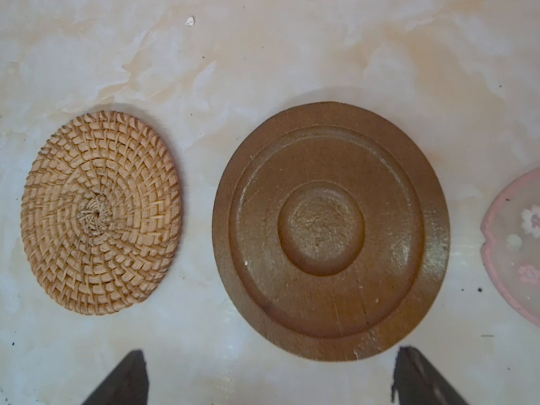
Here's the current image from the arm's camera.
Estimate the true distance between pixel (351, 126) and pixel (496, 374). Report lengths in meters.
The distance is about 0.115 meters.

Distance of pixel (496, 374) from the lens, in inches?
The camera is 6.2 inches from pixel (496, 374).

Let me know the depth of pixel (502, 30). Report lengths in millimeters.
Roughly 161 millimeters from the viewpoint.

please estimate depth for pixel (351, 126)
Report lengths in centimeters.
It's roughly 16.5 centimeters from the lens.

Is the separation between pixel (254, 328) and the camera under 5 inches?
No.

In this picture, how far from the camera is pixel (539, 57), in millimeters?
The depth is 157 millimeters.

